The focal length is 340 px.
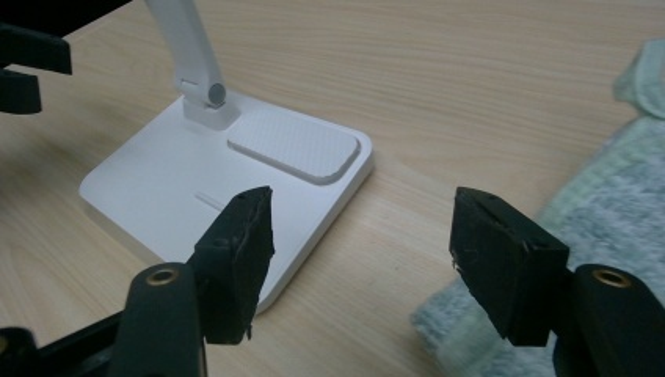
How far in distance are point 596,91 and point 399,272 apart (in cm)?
18.5

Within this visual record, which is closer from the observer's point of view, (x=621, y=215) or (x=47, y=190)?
(x=621, y=215)

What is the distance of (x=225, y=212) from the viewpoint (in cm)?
8.3

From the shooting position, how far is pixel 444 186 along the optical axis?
0.194 meters

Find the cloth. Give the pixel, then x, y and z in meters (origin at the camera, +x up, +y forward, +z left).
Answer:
(628, 195), at (-0.003, 0.124, -0.109)

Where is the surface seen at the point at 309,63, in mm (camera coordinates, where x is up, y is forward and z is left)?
(110, 302, 20)

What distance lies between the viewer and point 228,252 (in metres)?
0.067

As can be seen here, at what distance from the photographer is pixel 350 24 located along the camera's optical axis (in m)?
0.337

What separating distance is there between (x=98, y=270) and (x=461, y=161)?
0.221 meters

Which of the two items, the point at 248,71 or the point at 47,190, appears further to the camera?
the point at 248,71

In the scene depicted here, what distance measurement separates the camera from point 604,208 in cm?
12.6

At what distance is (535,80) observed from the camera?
0.784ft

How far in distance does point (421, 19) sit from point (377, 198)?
0.214m

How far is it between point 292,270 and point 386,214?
6.0cm

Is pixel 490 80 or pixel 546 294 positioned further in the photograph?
pixel 490 80

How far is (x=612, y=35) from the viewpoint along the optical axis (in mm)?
258

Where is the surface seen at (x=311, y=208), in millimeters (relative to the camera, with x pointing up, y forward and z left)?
(-10, 180, 11)

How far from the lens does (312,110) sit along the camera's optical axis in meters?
0.257
